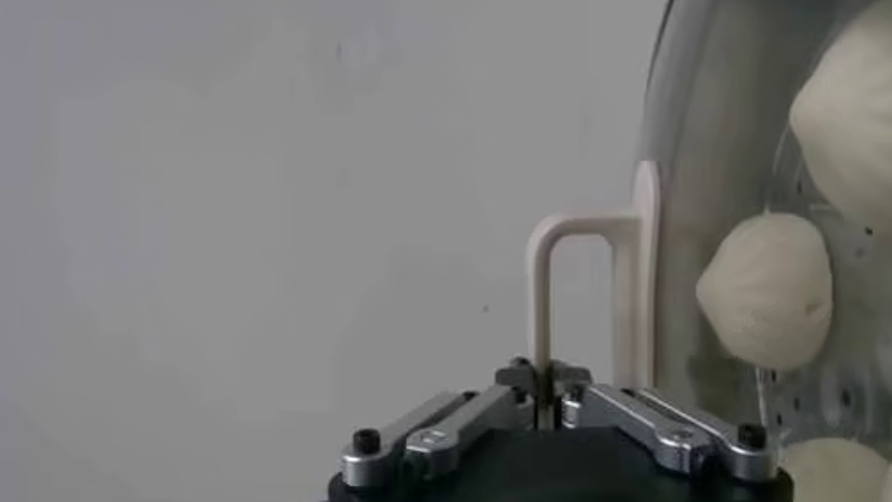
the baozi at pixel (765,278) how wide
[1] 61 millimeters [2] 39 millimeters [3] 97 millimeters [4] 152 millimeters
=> [1]
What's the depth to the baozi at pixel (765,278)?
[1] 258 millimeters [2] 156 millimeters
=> [1]
